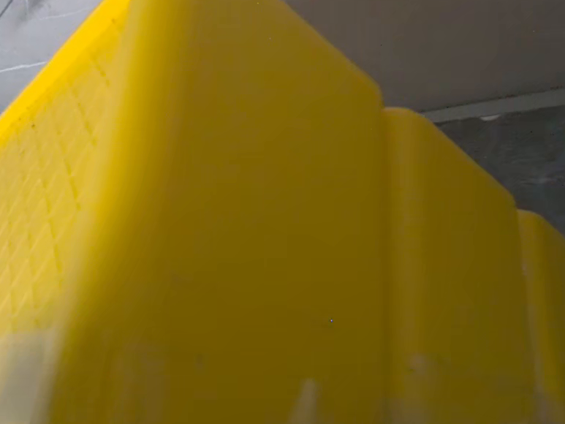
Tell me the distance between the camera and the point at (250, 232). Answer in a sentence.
From where the picture was taken, the point at (250, 232) is about 9.2 cm away.
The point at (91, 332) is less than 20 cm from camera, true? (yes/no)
yes
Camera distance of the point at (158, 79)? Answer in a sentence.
The point at (158, 79) has a depth from the camera of 8.5 cm.
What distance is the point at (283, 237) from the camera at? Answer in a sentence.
The depth of the point at (283, 237) is 9.8 cm.
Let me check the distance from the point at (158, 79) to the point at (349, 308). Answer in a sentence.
Measured in 3D, the distance from the point at (158, 79) to the point at (349, 308) is 5.8 cm.
